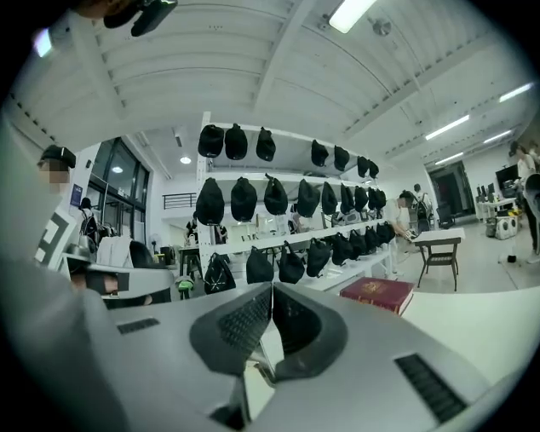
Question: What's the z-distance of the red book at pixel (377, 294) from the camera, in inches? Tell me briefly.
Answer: It's roughly 11.2 in from the lens.

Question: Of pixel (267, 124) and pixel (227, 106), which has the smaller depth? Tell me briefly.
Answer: Closer: pixel (227, 106)

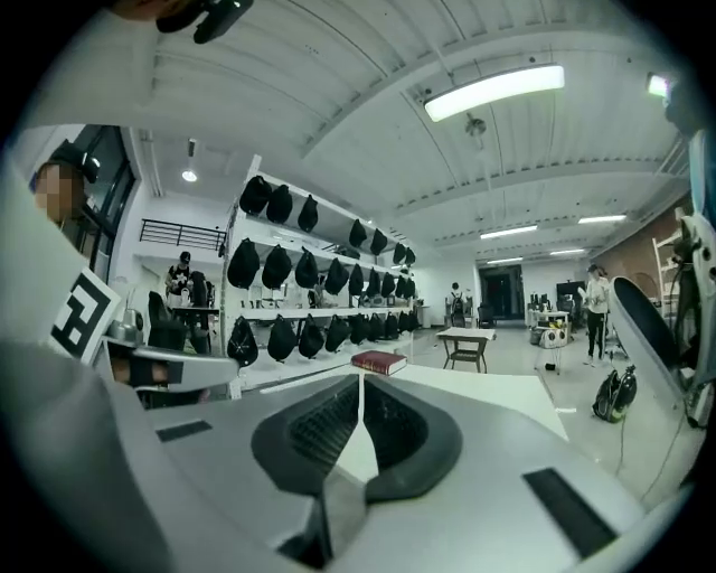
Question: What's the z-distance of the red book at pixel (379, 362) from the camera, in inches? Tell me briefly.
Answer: It's roughly 26.9 in from the lens.

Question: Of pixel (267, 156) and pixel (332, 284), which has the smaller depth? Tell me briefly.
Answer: Closer: pixel (332, 284)

